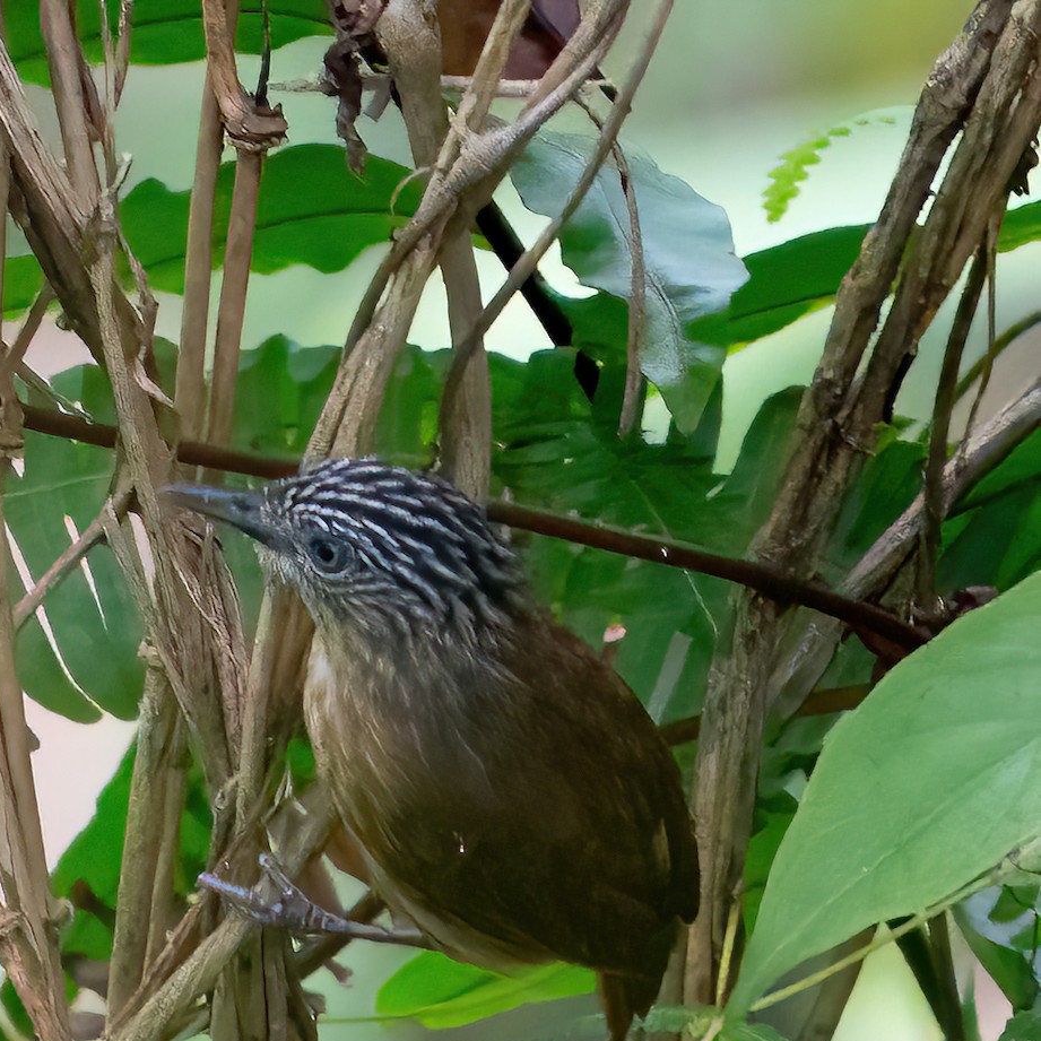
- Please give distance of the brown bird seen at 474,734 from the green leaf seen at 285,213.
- Roughly 15.2cm.
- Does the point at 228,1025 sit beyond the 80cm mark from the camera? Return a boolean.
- False
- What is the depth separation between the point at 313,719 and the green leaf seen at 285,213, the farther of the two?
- I'd say 9.6cm.
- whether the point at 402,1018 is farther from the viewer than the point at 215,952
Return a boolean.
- True
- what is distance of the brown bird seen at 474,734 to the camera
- Depth: 34.2cm.
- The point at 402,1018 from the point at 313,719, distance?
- That's roughly 13.7cm.
